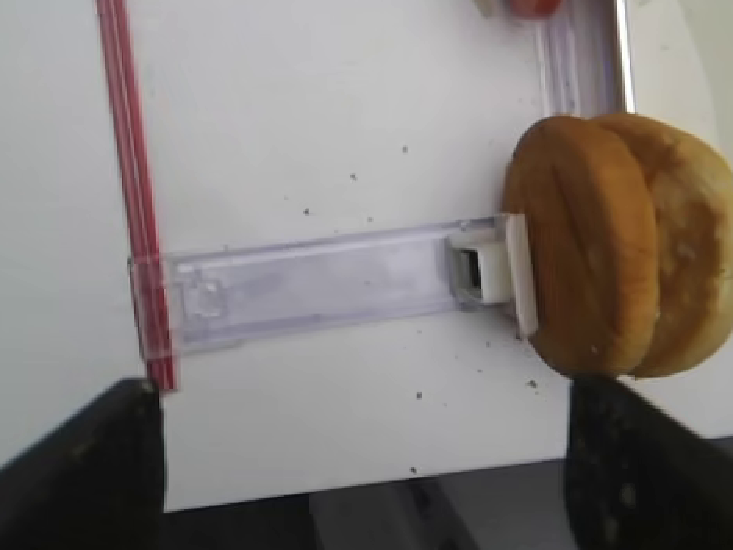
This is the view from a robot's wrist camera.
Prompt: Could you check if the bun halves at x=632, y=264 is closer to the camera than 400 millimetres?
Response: Yes.

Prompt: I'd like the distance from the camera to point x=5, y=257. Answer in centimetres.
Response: 28.7 centimetres.

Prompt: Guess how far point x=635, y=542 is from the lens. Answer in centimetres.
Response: 9.7 centimetres.

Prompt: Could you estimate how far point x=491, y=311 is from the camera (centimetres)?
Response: 30.6 centimetres.

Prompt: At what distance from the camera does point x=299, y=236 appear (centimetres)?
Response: 29.6 centimetres.

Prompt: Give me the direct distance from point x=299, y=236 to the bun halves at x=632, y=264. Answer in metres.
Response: 0.130 metres.

